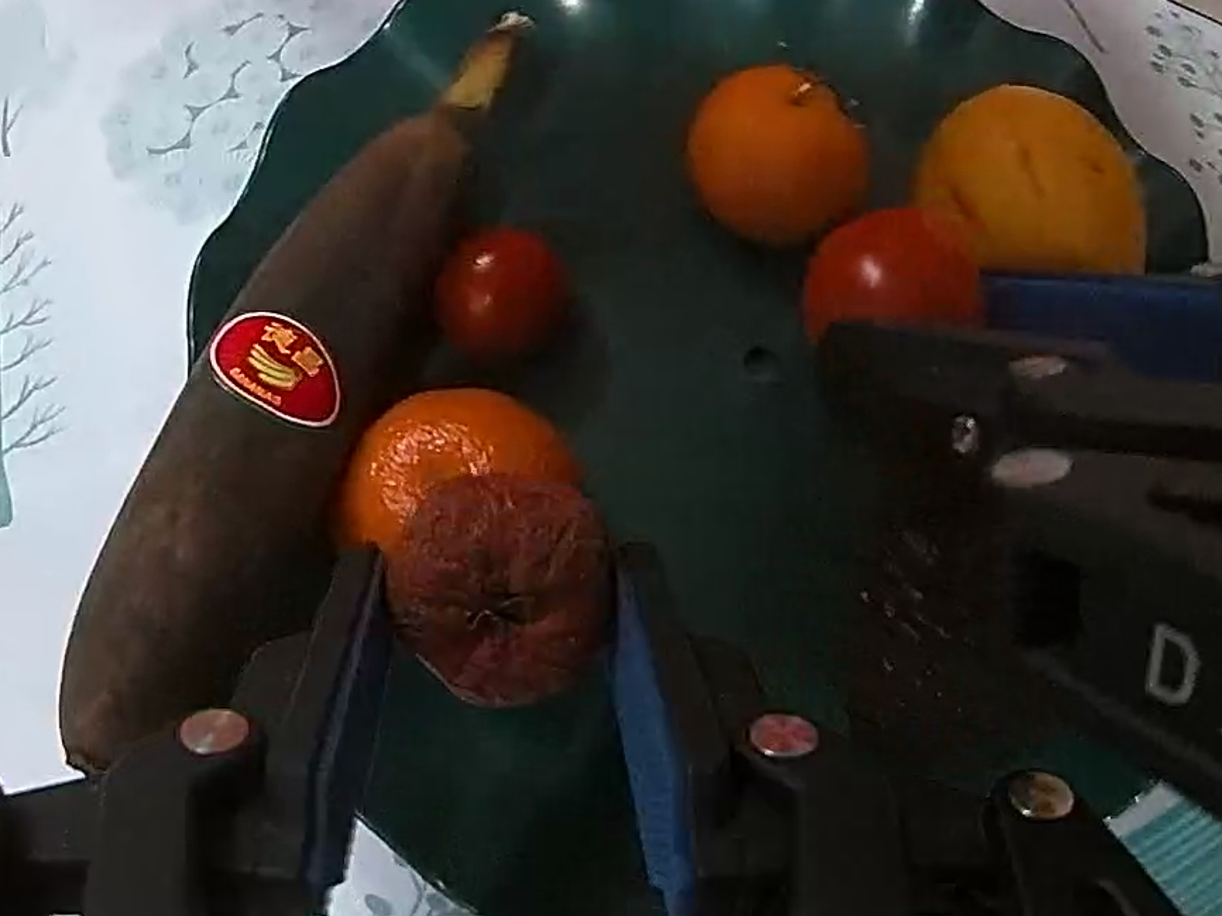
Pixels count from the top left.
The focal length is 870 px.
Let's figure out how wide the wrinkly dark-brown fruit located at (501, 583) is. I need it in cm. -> Approximately 3 centimeters.
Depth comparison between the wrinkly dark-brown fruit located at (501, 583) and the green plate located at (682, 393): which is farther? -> The green plate is farther.
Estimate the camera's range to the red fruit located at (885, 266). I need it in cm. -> Approximately 13 centimeters.
